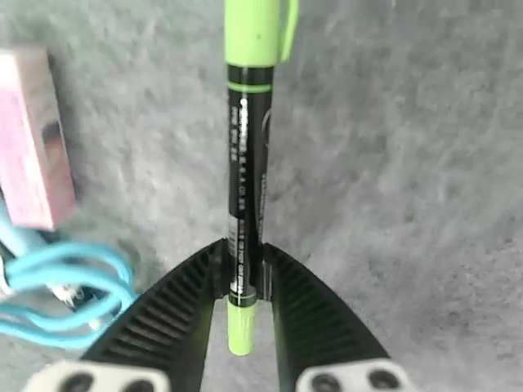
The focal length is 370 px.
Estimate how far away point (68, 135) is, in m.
0.132
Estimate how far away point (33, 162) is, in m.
0.119
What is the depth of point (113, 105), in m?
0.126
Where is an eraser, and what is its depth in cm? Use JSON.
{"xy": [33, 139], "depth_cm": 11.6}
